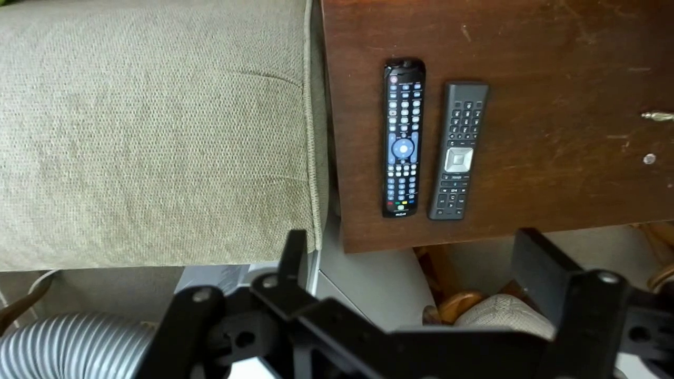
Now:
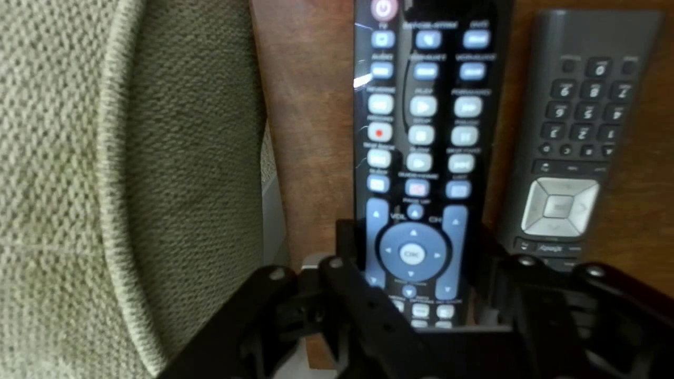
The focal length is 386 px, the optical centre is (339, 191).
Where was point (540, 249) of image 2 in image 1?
[452, 178]
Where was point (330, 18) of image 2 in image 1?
[363, 84]
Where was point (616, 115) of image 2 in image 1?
[476, 122]
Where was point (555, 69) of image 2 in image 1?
[453, 106]
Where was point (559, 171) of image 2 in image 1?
[457, 144]
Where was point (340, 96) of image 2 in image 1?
[366, 116]
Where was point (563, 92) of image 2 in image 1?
[456, 114]
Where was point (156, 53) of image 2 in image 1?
[313, 109]
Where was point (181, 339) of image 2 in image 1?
[322, 215]
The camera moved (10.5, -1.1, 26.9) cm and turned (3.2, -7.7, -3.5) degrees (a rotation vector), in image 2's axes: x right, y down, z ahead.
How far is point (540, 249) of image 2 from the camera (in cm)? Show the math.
Same point in image 1: (452, 178)
Lens distortion: small
With the camera's turn undone = (452, 178) rotated by (-3.2, 7.7, 3.5) degrees = (511, 208)
Parallax in y = 208 - 249 = -41 px
Pixels from centre = 208 - 191 = 17 px
Depth = (focal length × move down - pixels from centre × move ahead) / parallax = (386 × (-1.1) - 17 × 26.9) / (-41) = (-424.6 - 457.3) / (-41) = -881.9 / (-41) = 21.5 cm
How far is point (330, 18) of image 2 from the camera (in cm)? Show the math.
Same point in image 1: (363, 84)
Lens distortion: small
With the camera's turn undone = (363, 84) rotated by (-3.2, 7.7, 3.5) degrees = (421, 108)
Parallax in x = 421 - 330 = 91 px
Pixels from centre = 421 - 339 = 82 px
Depth = (focal length × move right - pixels from centre × move ahead) / parallax = (386 × 10.5 - 82 × 26.9) / 91 = (4053 - 2205.8) / 91 = 1847.2 / 91 = 20.3 cm
